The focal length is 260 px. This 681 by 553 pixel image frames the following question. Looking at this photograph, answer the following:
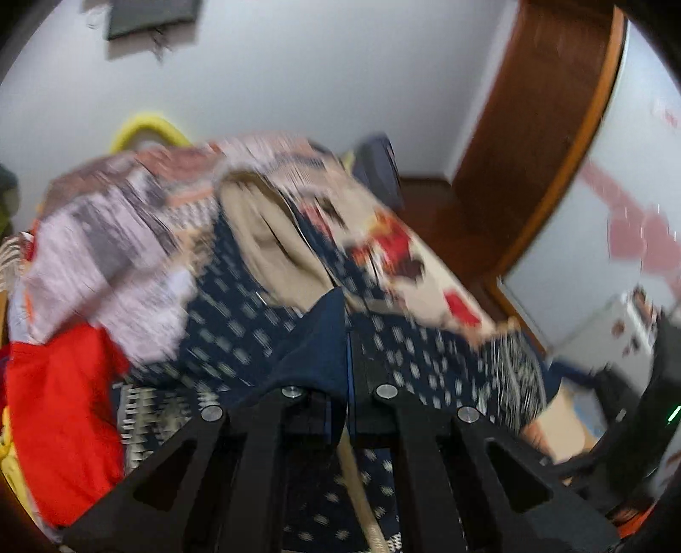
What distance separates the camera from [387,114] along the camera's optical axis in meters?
1.320

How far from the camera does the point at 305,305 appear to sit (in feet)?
0.899

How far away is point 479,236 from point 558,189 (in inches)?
34.24

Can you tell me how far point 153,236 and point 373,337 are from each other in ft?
1.182

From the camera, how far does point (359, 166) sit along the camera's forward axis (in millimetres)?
1324

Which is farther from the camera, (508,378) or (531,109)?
(531,109)

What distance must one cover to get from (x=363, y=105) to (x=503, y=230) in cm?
125.7

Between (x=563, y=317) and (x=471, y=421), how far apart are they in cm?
122.5

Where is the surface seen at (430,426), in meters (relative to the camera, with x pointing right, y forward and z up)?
(0.025, 0.062, -0.043)

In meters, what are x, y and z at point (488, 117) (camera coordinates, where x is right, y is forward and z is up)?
(1.073, 1.429, 1.144)

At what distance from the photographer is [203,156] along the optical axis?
443 mm

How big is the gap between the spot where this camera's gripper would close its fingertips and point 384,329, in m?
0.175

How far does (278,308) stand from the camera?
0.266 metres

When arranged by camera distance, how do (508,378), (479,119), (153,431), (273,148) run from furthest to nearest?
(479,119)
(273,148)
(508,378)
(153,431)

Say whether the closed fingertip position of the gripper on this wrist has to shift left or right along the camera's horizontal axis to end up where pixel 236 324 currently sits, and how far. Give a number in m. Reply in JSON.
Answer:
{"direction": "left", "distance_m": 0.106}

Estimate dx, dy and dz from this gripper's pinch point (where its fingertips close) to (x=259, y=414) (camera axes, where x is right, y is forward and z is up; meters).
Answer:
(-0.023, -0.065, -0.006)

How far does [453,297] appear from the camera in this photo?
1.471 feet

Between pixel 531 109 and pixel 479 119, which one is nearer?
pixel 531 109

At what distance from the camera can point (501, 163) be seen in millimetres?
1466

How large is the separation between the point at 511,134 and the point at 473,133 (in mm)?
338

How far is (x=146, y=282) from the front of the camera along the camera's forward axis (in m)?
0.310

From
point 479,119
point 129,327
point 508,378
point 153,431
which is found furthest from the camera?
point 479,119

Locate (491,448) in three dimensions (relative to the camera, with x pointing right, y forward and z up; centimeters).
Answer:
(4.0, 5.0, -4.7)

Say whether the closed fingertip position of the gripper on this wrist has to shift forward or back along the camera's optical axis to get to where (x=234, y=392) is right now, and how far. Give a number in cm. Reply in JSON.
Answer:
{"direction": "forward", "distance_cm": 7.8}

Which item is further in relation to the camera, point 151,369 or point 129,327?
point 129,327

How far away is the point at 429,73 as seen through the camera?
117.4 cm

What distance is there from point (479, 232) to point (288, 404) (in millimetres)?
1887
